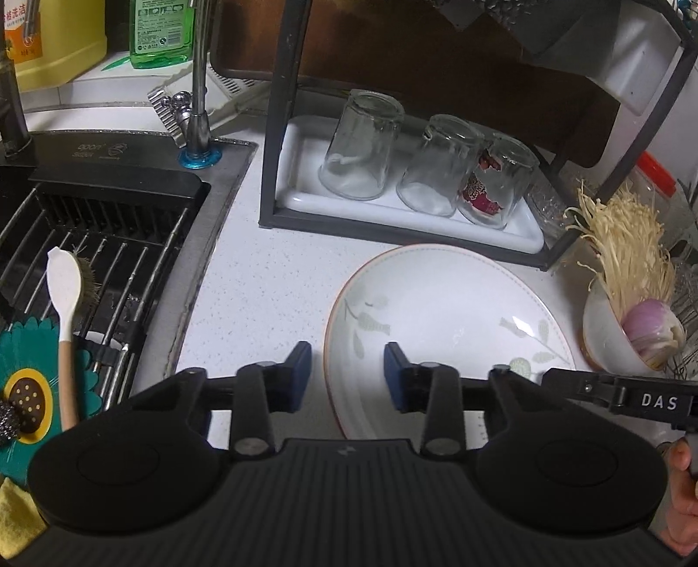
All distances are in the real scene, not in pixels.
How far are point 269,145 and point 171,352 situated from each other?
0.454ft

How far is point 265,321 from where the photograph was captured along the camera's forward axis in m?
0.199

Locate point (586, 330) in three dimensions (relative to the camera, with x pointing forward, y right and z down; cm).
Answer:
(23.3, 21.3, 5.0)

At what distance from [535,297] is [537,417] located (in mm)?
187

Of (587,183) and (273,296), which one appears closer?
(273,296)

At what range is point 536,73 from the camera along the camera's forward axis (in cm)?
21.3

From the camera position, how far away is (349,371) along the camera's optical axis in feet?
0.576

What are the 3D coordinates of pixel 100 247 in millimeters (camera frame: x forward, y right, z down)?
(276, -266, -29)

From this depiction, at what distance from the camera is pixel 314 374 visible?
7.34 inches

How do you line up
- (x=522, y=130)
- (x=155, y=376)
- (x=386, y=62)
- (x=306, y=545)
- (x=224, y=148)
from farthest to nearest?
(x=224, y=148) → (x=522, y=130) → (x=386, y=62) → (x=155, y=376) → (x=306, y=545)

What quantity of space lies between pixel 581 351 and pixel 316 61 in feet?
1.158

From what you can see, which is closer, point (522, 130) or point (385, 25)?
point (385, 25)

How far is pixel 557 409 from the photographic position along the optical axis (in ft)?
0.226

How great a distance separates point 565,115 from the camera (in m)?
0.241

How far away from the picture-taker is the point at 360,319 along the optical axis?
0.646 ft

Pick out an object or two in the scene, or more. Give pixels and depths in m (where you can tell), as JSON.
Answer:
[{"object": "speckled counter", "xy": [262, 279], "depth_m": 0.216}, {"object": "sink", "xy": [87, 244], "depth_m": 0.273}, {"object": "white spoon", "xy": [66, 297]}, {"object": "white plate", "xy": [445, 323], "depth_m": 0.227}, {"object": "dark rack", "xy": [271, 131], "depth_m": 0.180}, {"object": "white tray", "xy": [301, 192]}]

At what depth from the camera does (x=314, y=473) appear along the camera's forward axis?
0.172 ft

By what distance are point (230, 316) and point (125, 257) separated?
186 millimetres
